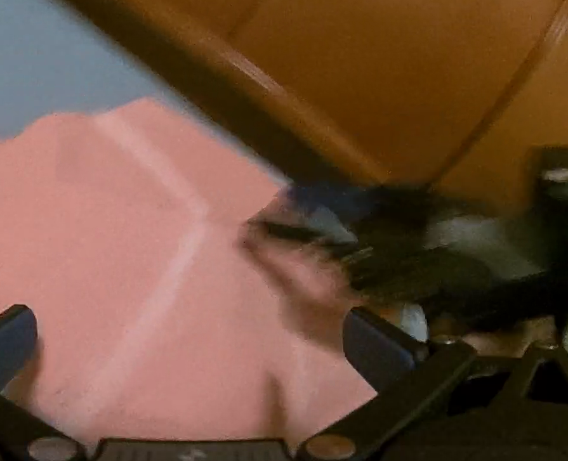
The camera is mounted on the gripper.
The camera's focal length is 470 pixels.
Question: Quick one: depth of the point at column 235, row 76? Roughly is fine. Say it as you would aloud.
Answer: Forty-four centimetres.

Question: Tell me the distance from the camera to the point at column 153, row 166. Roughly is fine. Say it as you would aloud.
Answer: Twenty-eight centimetres.

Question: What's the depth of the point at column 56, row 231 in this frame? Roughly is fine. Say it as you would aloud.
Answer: Twenty-one centimetres.

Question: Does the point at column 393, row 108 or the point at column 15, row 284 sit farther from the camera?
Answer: The point at column 393, row 108.

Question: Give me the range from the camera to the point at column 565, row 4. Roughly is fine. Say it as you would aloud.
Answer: Thirty-nine centimetres.

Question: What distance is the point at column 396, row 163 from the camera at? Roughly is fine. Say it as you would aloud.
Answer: Forty-seven centimetres.

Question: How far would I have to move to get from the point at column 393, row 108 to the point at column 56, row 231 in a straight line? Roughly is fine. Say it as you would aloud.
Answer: Thirty-five centimetres.

